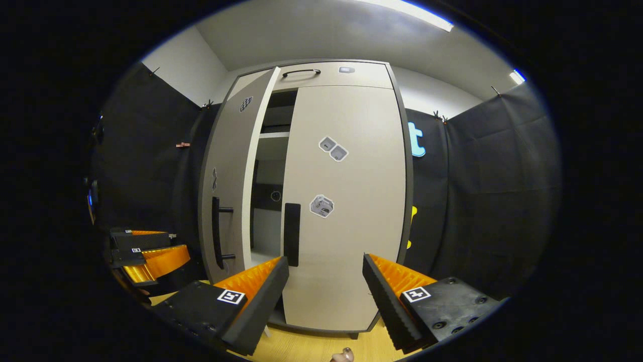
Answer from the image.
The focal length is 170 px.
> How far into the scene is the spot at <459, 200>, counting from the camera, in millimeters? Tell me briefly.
In this image, the depth of the spot at <459, 200> is roughly 700 millimeters.
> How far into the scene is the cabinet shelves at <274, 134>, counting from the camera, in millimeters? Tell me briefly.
In this image, the depth of the cabinet shelves at <274, 134> is roughly 384 millimeters.
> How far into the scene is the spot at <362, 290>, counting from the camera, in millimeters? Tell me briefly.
In this image, the depth of the spot at <362, 290> is roughly 269 millimeters.
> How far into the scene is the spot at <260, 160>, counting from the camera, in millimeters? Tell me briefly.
In this image, the depth of the spot at <260, 160> is roughly 623 millimeters.
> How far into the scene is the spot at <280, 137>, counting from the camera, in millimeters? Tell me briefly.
In this image, the depth of the spot at <280, 137> is roughly 385 millimeters.
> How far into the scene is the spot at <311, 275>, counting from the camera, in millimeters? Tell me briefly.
In this image, the depth of the spot at <311, 275> is roughly 286 millimeters.
